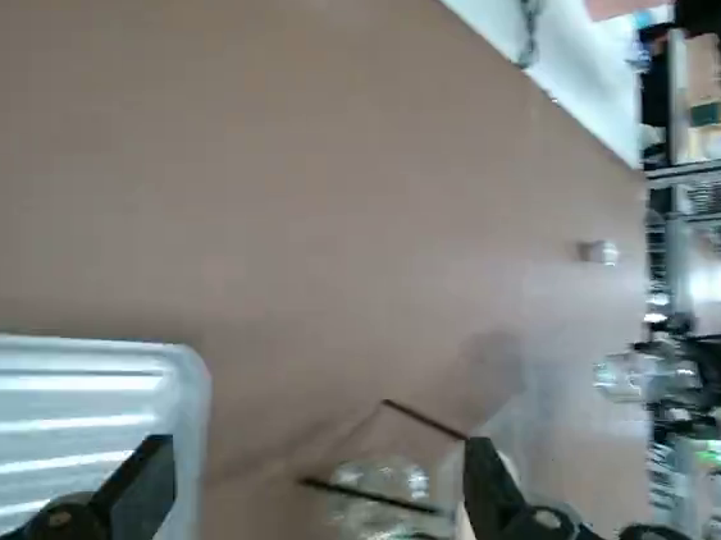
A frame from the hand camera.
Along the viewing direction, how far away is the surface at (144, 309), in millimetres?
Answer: 296 mm or so.
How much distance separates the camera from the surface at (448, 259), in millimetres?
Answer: Approximately 569 mm.
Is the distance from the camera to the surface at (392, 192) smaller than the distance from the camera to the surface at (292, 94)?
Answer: nope
